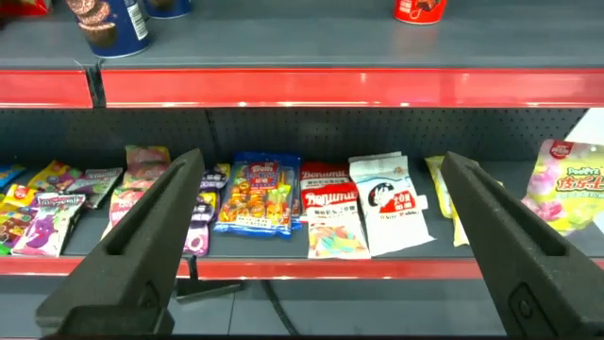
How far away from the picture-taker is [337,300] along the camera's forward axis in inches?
36.85

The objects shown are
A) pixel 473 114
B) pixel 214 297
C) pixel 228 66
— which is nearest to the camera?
pixel 228 66

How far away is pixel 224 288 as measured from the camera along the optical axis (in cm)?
93.7

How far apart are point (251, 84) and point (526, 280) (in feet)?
0.968

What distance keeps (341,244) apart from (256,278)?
0.182 metres

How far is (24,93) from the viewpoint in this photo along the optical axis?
0.338 metres

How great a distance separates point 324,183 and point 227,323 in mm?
523

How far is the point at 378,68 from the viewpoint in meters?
0.319

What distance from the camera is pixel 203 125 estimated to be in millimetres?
728

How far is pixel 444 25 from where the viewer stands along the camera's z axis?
0.400 m

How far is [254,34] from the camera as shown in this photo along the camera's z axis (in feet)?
1.261

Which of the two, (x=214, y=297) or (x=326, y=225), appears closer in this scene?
(x=326, y=225)

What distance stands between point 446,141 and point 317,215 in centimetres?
38.3

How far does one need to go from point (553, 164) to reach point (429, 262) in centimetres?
29.4

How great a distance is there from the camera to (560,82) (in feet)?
1.056

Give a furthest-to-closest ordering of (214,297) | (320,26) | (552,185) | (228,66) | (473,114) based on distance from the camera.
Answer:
(214,297) > (473,114) > (552,185) > (320,26) > (228,66)

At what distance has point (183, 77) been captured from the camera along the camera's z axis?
0.325 metres

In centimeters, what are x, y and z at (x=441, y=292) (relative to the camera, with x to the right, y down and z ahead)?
(43.3, 35.3, 95.5)

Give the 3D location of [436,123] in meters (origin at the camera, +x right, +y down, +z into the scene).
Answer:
(0.317, -0.127, 0.722)

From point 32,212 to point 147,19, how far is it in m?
0.559

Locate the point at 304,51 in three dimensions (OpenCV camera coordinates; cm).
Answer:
(0.4, -14.0, 34.2)

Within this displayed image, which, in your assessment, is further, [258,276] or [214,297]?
[214,297]

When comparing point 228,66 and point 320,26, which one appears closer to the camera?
point 228,66
